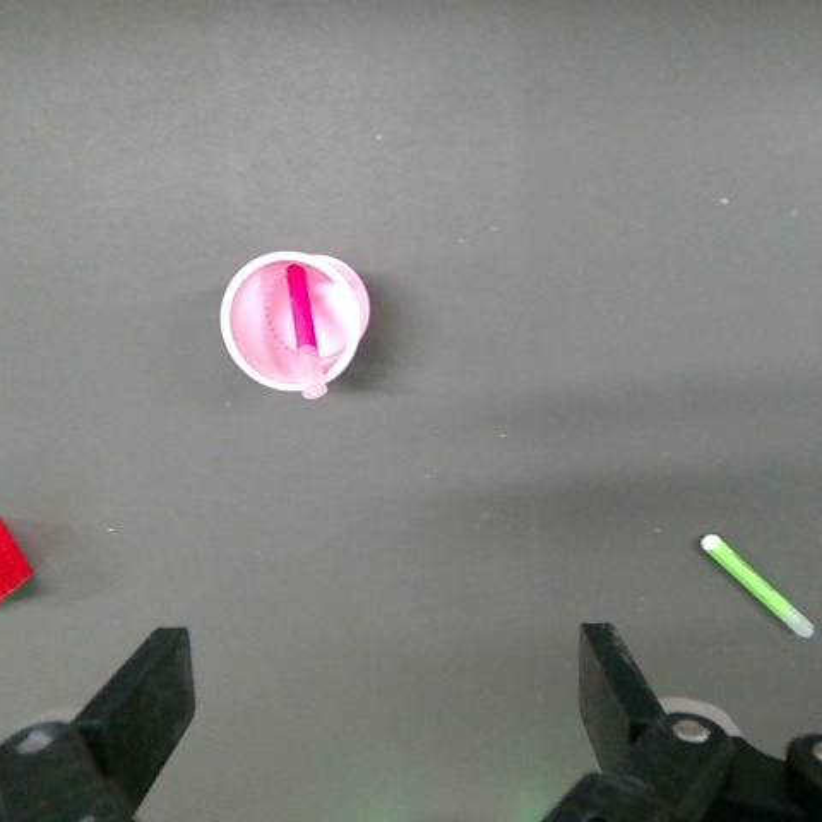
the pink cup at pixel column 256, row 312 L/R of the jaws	left
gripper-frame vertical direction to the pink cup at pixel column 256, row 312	up
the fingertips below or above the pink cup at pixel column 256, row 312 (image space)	below
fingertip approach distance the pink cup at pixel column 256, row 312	13 in
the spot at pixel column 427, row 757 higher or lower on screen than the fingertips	lower
